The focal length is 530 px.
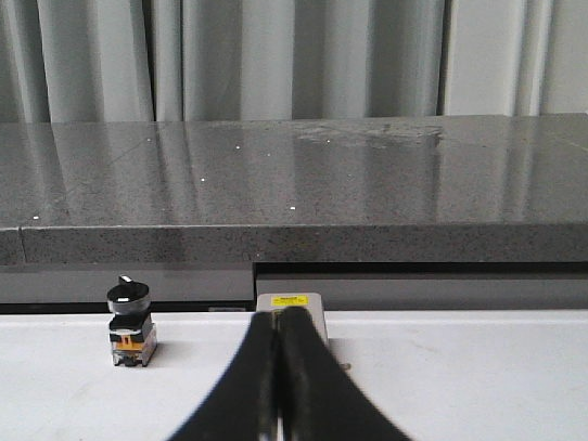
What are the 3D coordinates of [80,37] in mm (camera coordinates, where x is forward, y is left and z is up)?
(1069, 434, 373)

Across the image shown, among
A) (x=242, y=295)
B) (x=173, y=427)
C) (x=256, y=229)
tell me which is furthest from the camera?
(x=242, y=295)

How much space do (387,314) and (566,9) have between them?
0.817 m

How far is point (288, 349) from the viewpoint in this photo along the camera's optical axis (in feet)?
0.307

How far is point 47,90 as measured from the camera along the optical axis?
1089 millimetres

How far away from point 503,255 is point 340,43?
0.712 m

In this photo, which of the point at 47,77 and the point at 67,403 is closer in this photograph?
the point at 67,403

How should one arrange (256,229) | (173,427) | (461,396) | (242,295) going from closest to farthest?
(173,427)
(461,396)
(256,229)
(242,295)

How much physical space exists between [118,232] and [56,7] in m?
0.738

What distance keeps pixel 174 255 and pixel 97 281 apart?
8.9 centimetres

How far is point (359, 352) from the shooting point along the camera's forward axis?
482 mm

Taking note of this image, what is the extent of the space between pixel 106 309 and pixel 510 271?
409 mm

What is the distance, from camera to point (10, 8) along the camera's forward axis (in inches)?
40.39

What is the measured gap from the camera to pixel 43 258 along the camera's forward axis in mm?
520

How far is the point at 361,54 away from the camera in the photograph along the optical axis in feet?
3.522

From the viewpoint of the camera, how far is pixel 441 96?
1.125m

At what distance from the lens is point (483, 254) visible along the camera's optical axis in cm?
51.7

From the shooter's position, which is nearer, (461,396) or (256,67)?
(461,396)

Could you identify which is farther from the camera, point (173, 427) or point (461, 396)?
point (461, 396)

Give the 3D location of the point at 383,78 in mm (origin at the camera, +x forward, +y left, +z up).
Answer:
(1106, -185, 294)

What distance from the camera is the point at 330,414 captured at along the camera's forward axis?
0.075 meters

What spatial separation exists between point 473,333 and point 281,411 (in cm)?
45.7

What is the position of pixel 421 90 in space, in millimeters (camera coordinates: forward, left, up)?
(1107, -262, 268)
